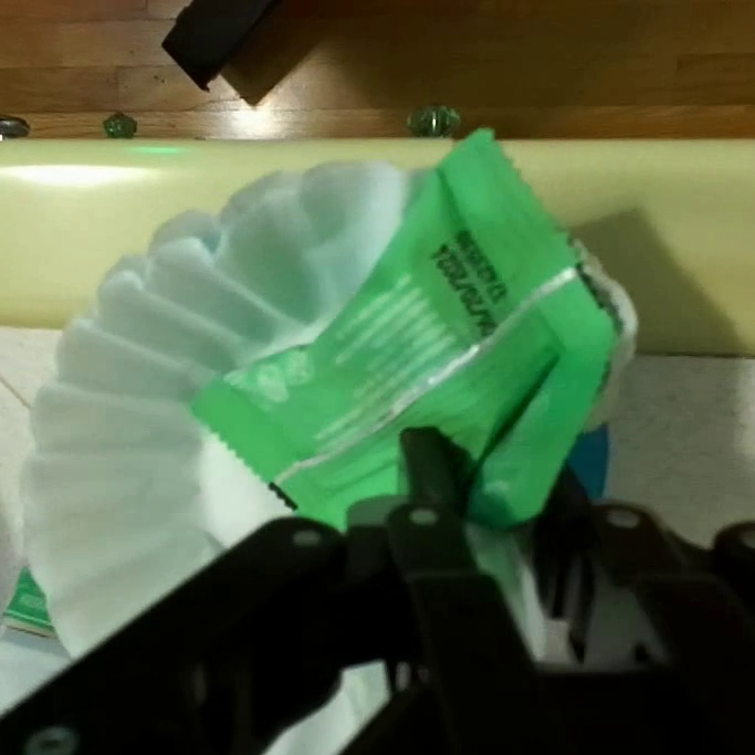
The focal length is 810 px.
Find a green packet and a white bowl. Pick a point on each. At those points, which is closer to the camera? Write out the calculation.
Green packet: pixel (428, 342), depth ≈ 15.9 cm
White bowl: pixel (109, 465), depth ≈ 19.3 cm
Comparison: 15.9 < 19.3
Answer: green packet
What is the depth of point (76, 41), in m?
1.107
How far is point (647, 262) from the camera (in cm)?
21.0
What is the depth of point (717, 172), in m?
0.202
